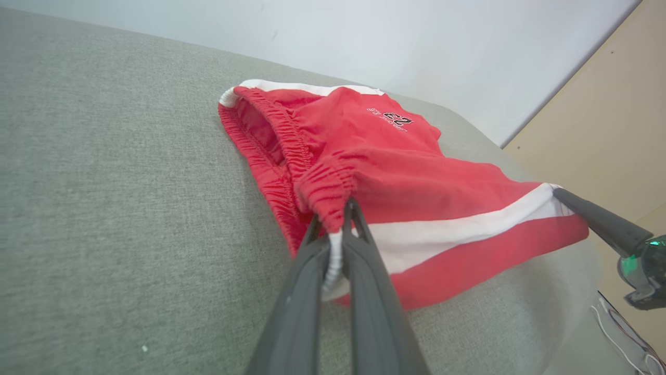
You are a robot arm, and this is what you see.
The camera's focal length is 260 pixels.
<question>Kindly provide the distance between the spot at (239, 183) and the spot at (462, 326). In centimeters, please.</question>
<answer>Going straight from the spot at (239, 183) to the spot at (462, 326) covers 19.7 centimeters.</answer>
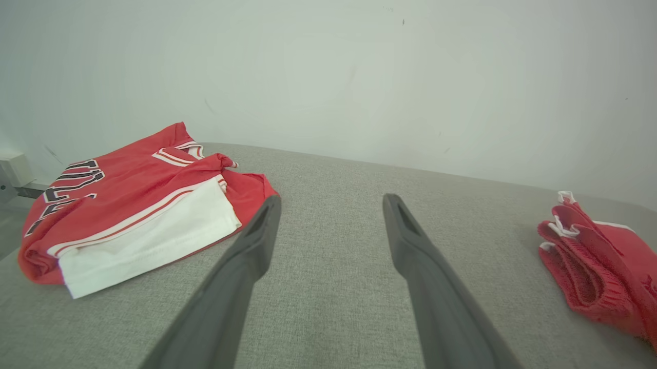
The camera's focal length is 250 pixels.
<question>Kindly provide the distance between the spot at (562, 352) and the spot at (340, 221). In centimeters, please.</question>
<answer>Going straight from the spot at (562, 352) to the spot at (340, 221) covers 22.6 centimeters.</answer>
